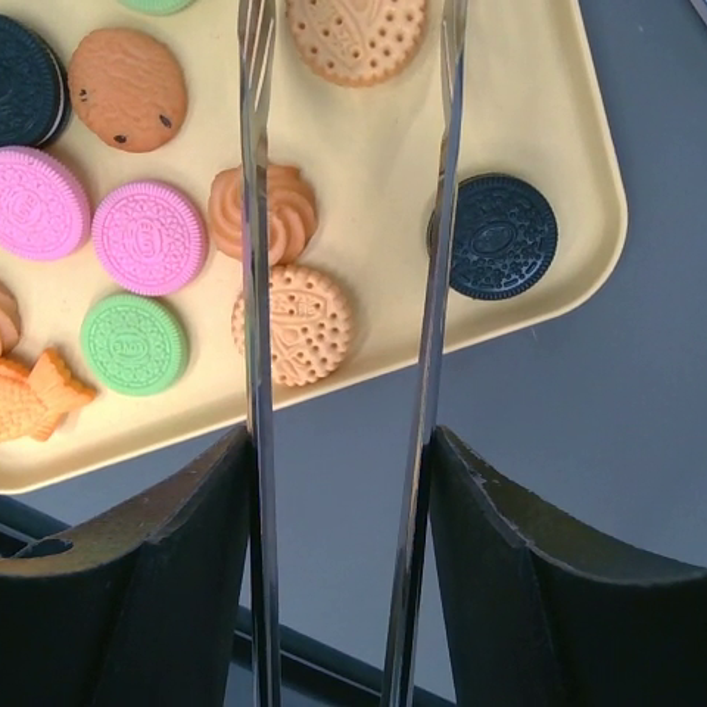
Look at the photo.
Question: A person faces the camera. To push the dotted cookie at pixel (124, 74) toward the orange cookie at pixel (311, 312), which way should they slide it, their left or right?
Answer: Left

Question: An arm moving in from the image's left side grabs the first object it reaches horizontally. Which is it, the dotted cookie at pixel (124, 74) or the orange cookie at pixel (311, 312)?
Answer: The dotted cookie

Question: Trimming the image from the bottom edge upward, which of the dotted cookie at pixel (124, 74) or the orange cookie at pixel (311, 312) stays visible longer?
Answer: The dotted cookie

